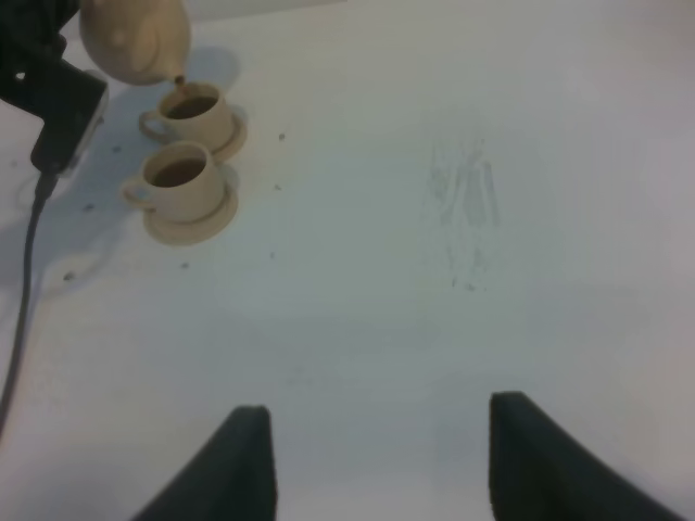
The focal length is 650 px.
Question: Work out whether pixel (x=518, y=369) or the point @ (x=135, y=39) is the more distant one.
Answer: the point @ (x=135, y=39)

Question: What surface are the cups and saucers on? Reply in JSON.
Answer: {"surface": "pale, smooth tabletop"}

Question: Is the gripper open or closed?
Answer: Open

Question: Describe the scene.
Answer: Two beige cups with dark insides sit on matching saucers on a pale, smooth surface, with a rounded beige object partly in view above them. A black device with a cable is at the left edge. Two dark gripper fingers show at the bottom, and much of the surface is empty apart from some marks and small dark specks.

